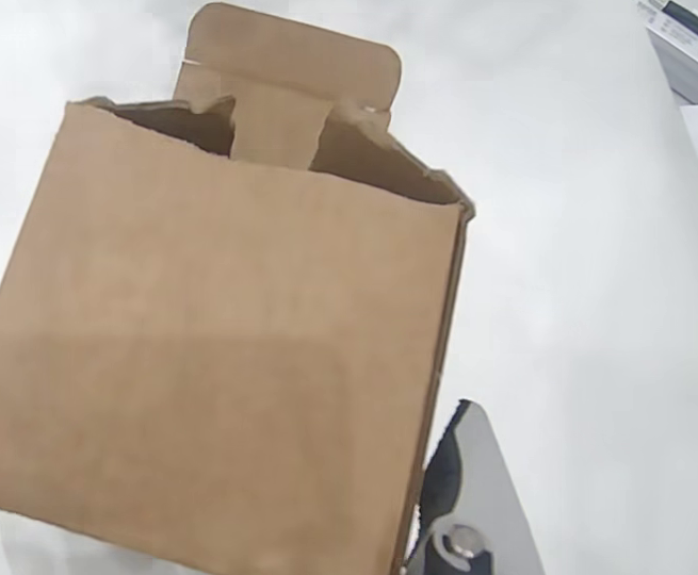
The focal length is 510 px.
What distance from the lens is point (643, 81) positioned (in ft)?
0.872

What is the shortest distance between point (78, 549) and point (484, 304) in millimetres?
162

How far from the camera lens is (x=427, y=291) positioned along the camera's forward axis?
0.104 metres

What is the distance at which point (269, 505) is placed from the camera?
0.255 ft

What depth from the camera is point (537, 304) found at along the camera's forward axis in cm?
20.9

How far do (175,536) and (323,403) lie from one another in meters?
0.033

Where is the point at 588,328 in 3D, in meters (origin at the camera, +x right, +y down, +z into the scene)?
(0.083, 0.016, 0.211)

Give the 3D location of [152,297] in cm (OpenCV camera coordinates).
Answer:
(-3.4, 0.1, 8.6)

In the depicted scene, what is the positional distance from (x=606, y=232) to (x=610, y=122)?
0.051 m

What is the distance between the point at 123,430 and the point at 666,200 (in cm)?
23.6

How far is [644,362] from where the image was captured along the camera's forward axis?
0.212 meters

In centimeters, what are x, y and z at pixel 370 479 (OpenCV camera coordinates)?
(0.4, 3.2, 8.6)

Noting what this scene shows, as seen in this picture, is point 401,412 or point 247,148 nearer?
point 401,412

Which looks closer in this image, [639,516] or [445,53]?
[639,516]

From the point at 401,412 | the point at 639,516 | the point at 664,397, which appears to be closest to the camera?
the point at 401,412

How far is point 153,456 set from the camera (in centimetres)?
7.5

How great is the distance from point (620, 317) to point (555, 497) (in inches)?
2.84

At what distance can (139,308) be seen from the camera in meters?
0.085

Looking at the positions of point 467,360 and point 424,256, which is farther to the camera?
point 467,360

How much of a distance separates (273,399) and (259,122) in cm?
13.6

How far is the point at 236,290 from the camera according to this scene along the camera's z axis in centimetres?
9.1

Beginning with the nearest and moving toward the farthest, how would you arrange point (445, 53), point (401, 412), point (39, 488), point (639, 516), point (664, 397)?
1. point (39, 488)
2. point (401, 412)
3. point (639, 516)
4. point (664, 397)
5. point (445, 53)

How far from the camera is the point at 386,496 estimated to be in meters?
0.087
